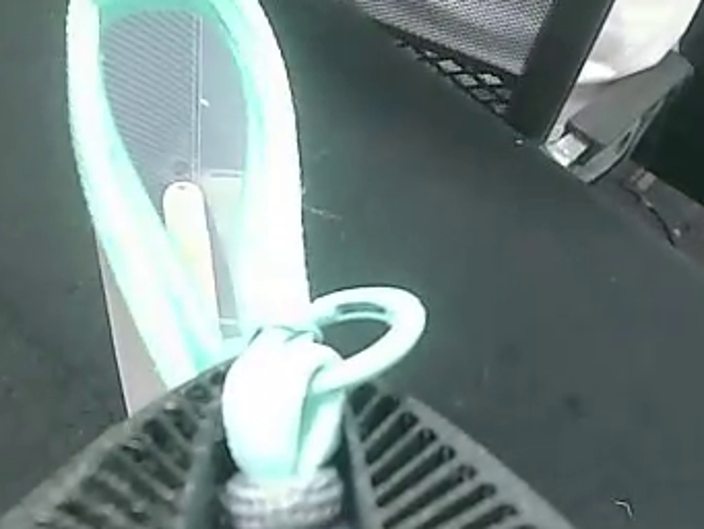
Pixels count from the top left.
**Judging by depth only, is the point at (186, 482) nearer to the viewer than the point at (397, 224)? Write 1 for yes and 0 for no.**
1

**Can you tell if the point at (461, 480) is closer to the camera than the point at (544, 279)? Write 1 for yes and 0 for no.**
1

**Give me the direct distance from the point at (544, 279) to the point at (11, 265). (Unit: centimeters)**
24.7 cm

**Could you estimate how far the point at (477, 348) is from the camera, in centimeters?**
42.5 cm

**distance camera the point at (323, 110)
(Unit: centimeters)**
50.0 cm

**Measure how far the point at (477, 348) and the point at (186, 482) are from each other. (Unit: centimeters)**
33.3 cm

